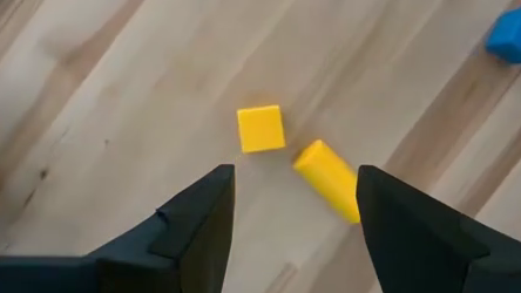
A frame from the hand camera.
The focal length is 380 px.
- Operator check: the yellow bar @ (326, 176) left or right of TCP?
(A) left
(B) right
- (B)
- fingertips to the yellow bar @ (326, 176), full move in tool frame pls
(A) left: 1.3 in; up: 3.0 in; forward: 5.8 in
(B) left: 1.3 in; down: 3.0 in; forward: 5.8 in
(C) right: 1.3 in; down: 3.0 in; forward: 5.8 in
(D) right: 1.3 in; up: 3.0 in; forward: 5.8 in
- (C)
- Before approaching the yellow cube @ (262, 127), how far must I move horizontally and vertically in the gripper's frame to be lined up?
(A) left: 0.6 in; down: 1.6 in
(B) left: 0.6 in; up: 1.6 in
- (A)
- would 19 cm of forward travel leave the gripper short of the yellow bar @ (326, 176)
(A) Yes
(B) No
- (B)
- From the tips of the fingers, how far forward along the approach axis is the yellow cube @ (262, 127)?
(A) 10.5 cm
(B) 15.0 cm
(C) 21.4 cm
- (B)
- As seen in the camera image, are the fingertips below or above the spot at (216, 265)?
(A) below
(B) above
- (B)
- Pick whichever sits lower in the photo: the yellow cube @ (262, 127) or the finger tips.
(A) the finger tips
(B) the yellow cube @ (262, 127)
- (A)
